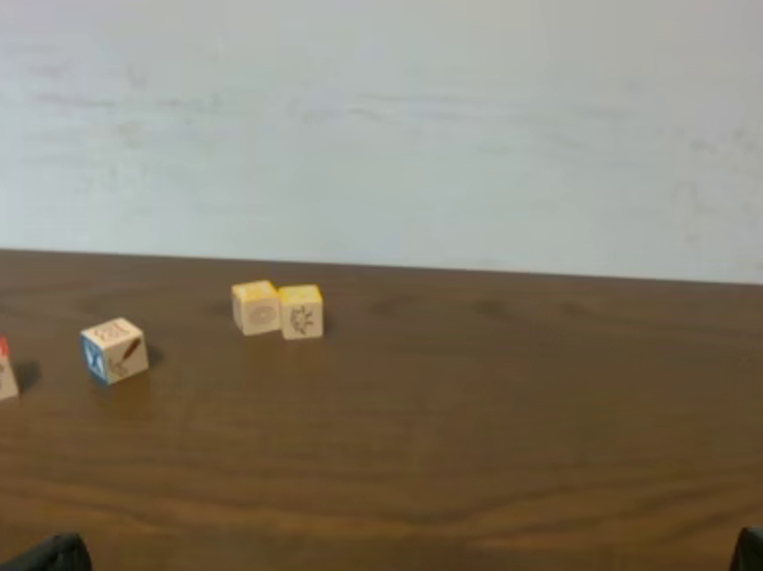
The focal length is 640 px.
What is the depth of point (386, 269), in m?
0.597
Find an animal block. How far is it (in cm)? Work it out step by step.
Position in the image: (115, 352)
Endpoints: (86, 360), (144, 341)
Size in pixels = sqrt((144 - 86)**2 + (360 - 341)**2) = 61 px
True size ~ 3.9 cm
Depth = focal length * true size / size in pixels = 640 * 3.9 / 61 = 40.9 cm
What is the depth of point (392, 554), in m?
0.309
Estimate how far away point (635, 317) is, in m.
0.536
